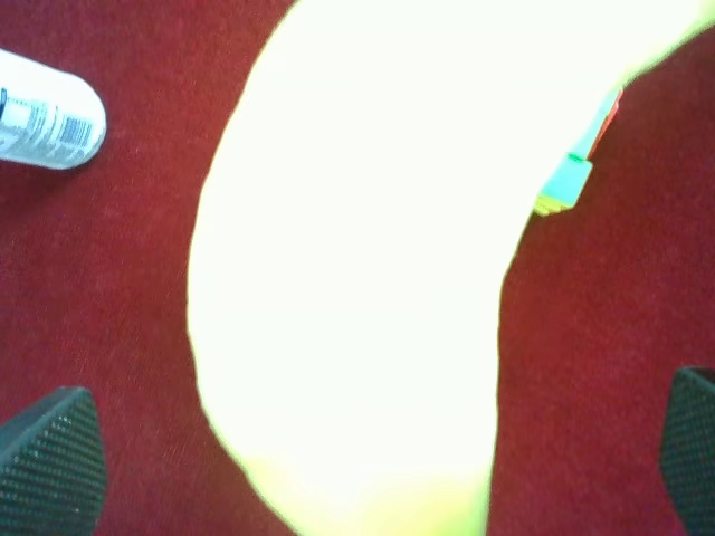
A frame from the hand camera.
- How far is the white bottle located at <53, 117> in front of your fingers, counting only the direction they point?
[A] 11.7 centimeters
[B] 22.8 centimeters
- [B] 22.8 centimeters
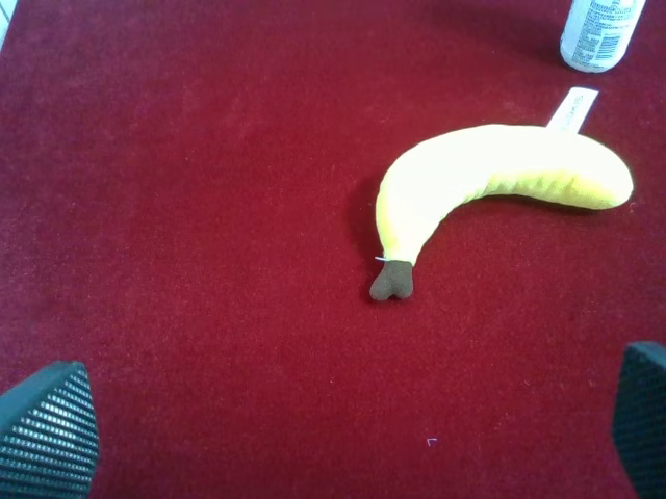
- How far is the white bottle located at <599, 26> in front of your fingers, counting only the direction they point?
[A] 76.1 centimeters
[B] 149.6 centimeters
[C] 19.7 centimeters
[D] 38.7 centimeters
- [D] 38.7 centimeters
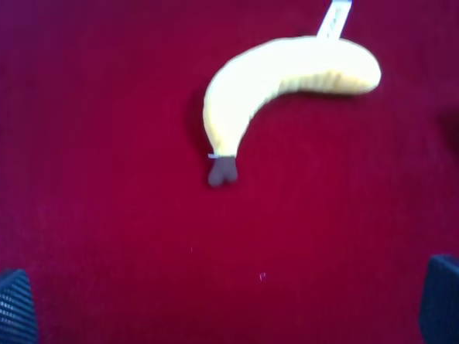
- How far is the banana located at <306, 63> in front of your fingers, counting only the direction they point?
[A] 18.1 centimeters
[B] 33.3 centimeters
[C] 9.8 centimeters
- [B] 33.3 centimeters
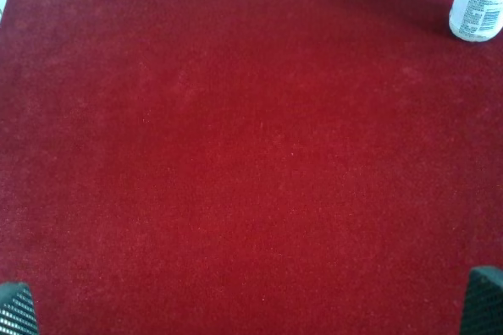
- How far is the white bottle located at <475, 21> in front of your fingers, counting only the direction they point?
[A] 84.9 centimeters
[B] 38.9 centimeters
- [B] 38.9 centimeters
